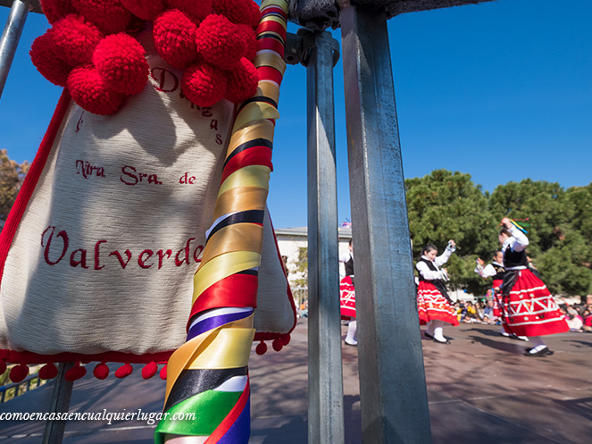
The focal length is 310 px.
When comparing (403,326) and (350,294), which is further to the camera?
(350,294)

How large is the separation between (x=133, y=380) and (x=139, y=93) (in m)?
2.77

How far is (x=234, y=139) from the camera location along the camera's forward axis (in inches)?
29.7

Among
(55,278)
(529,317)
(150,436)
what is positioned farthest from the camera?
(529,317)

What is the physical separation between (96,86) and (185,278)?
0.50 meters

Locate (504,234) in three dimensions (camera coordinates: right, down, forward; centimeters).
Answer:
(330, 20, 484)

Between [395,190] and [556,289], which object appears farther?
[556,289]

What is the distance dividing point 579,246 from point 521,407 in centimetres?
1888

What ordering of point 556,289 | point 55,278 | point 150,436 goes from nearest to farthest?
point 55,278, point 150,436, point 556,289

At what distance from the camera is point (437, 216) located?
15.1 meters

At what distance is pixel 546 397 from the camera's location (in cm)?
208

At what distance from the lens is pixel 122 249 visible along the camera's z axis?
0.76m

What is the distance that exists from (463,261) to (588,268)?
758 centimetres

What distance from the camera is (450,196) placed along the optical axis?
16169 millimetres

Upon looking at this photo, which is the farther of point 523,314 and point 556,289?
point 556,289

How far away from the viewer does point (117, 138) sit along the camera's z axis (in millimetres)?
777

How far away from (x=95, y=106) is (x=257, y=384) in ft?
7.33

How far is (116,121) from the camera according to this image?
0.79 m

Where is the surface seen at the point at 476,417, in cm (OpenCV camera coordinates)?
(101, 110, 172)

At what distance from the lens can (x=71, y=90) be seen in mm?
751

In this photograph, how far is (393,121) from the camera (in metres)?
0.59

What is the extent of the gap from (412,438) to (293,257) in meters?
20.3

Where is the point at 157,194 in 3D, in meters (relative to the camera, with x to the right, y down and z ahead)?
(-0.35, -0.07, 0.80)
